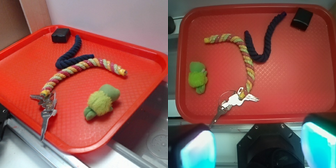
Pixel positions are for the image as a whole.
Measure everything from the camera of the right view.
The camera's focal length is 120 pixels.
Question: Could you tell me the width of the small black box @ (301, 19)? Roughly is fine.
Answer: 43 millimeters

